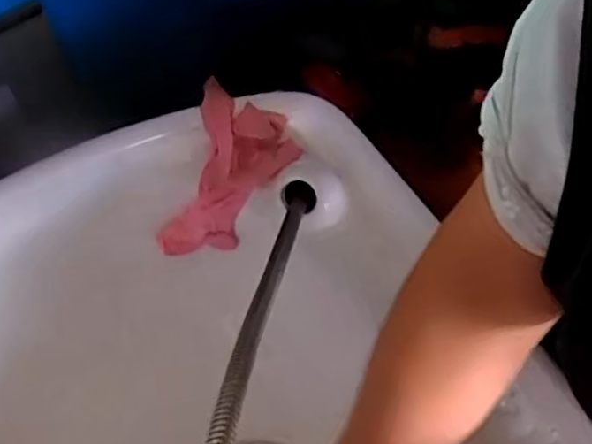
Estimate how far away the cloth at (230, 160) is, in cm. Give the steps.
Edge pixels: (219, 84), (166, 255)
Physical span ≈ 15.4 cm
Apparent span = √((219 − 166)² + (255 − 84)²) = 179 px
Focal length ≈ 660 px
Depth = focal length × physical span / apparent span = 660 × 15.4 / 179 = 56.8 cm
